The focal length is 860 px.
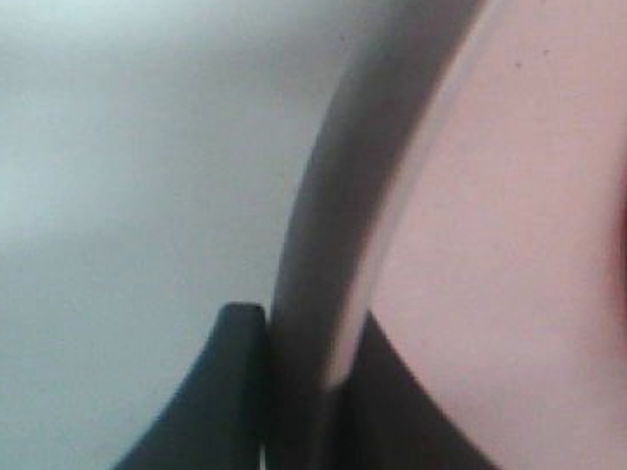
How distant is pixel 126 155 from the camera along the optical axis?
7.69 inches

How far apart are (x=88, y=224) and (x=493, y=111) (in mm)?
110

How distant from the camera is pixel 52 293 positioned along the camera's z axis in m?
0.197

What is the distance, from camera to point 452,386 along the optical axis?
132mm

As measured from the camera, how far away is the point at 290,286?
9.8 centimetres

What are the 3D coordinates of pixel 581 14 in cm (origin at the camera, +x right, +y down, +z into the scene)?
(3.7, -3.1, 11.9)

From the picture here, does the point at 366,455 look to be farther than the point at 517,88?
No

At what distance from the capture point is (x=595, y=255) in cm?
14.7

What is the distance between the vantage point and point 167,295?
21.5 cm

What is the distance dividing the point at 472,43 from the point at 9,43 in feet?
0.407

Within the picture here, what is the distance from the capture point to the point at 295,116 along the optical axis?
219 mm

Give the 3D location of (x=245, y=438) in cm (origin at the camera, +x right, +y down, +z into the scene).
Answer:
(-0.7, 2.0, 8.7)

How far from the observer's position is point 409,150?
81 mm

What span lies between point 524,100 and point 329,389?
0.168ft

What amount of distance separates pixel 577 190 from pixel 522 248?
0.048ft

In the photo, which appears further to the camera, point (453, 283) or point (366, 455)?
point (453, 283)

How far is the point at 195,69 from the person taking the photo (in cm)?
19.8

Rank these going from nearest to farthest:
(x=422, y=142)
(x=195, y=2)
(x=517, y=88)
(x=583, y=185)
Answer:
(x=422, y=142), (x=517, y=88), (x=583, y=185), (x=195, y=2)

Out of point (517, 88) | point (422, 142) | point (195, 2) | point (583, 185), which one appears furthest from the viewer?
point (195, 2)

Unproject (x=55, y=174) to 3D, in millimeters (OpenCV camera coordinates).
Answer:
(-57, -13, 187)

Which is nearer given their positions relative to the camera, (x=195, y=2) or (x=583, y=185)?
(x=583, y=185)

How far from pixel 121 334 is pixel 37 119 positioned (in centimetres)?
5.8

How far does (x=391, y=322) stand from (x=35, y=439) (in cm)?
12.2
